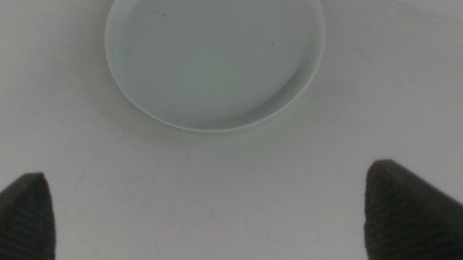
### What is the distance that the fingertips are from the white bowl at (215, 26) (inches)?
13.8 in.

